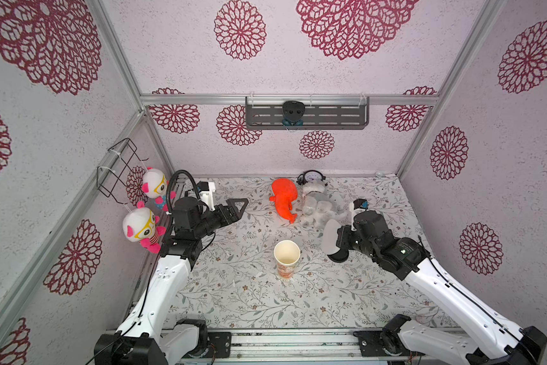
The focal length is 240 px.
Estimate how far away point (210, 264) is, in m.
0.935
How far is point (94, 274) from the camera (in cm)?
73.6
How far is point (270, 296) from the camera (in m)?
0.857
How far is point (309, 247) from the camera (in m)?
0.982
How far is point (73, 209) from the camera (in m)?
0.640
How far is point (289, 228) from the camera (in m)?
1.036
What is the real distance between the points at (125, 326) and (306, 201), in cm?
73.3
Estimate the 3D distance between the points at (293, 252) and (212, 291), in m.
0.340
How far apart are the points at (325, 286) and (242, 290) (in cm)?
30.7
